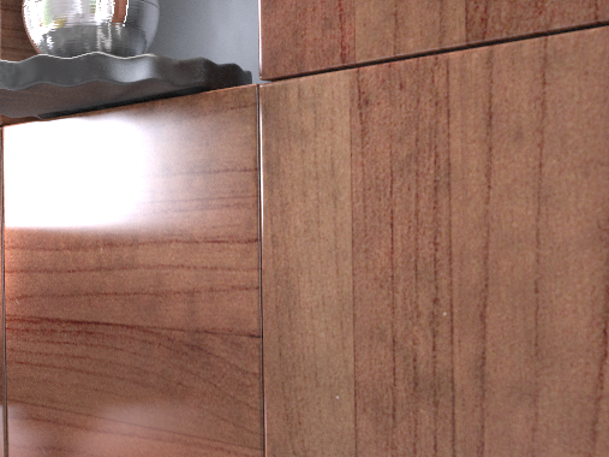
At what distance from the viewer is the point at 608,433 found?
53 cm

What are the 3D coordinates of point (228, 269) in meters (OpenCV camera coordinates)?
(-0.05, 0.03, 0.71)

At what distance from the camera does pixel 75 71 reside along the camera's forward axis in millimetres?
691

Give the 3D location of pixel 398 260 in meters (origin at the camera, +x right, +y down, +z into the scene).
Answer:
(0.05, 0.02, 0.61)

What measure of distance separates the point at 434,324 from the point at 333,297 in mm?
74

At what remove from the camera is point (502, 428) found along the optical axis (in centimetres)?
57

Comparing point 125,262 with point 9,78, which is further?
point 125,262

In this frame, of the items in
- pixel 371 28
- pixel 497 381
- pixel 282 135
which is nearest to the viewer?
pixel 497 381

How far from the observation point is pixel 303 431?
2.17 ft

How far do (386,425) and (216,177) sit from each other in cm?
20

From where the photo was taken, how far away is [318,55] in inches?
25.6

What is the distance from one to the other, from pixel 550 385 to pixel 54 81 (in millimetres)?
367

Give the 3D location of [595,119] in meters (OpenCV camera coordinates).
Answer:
(0.14, -0.05, 0.53)

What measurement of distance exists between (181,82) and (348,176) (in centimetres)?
15

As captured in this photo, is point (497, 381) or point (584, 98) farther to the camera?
point (497, 381)

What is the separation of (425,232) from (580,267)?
93mm

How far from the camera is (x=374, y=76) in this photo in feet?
2.04

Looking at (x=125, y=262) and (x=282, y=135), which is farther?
(x=125, y=262)

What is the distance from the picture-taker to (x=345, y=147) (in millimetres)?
637

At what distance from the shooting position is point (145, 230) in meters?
0.77

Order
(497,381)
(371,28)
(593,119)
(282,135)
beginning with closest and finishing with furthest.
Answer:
(593,119), (497,381), (371,28), (282,135)

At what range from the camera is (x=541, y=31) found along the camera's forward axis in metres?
0.55

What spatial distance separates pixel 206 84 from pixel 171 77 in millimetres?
29
